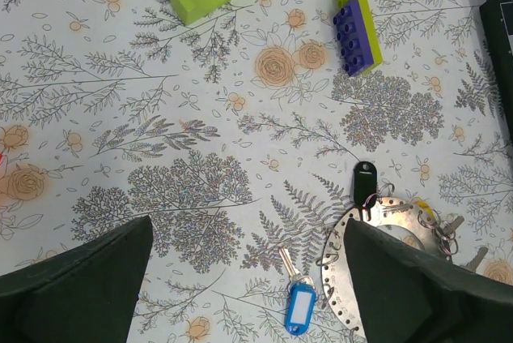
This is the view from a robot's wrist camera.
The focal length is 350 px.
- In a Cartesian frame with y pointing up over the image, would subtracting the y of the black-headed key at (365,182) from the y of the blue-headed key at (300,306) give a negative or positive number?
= negative
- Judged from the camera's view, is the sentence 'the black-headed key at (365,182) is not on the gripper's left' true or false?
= true
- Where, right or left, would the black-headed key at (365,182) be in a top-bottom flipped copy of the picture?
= right
